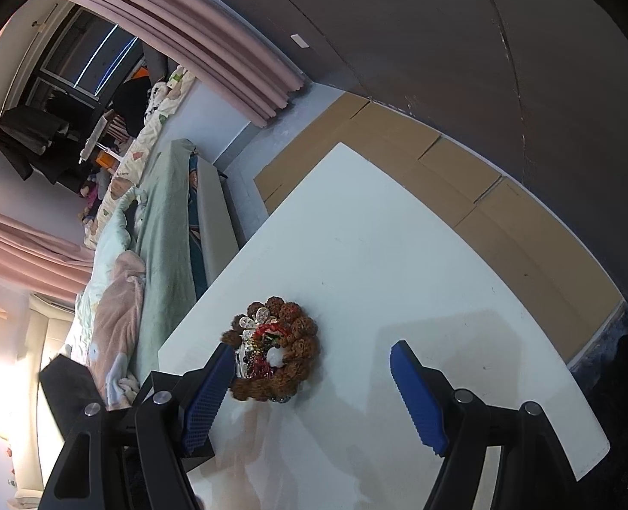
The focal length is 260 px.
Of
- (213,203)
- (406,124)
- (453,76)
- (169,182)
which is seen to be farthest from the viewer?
(213,203)

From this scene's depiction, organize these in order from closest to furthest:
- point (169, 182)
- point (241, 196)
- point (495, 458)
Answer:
point (495, 458) < point (169, 182) < point (241, 196)

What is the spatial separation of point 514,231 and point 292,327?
1.968 ft

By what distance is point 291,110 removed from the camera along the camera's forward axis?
1.467 meters

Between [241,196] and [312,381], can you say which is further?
[241,196]

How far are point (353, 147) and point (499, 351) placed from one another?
976 mm

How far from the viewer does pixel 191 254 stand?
742mm

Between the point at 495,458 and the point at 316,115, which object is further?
the point at 316,115

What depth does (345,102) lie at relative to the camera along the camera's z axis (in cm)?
114.8

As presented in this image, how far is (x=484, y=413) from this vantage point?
5.7 cm

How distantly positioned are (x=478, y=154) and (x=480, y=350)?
0.733m

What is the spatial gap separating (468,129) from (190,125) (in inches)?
60.15

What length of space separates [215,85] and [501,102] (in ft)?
4.450

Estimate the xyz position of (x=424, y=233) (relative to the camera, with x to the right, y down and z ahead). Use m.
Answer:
(0.081, -0.017, 0.182)

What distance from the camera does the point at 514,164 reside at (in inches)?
19.68

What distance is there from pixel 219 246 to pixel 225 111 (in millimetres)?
1078

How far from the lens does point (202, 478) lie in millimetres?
219

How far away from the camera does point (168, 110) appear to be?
126.2 centimetres

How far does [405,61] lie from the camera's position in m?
0.552

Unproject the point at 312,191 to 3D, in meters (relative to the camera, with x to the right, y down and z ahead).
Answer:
(-0.002, -0.068, 0.281)

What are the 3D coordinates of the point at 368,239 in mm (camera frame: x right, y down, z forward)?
(45, -13, 212)

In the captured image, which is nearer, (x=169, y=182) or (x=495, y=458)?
(x=495, y=458)

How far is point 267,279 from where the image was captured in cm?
27.4
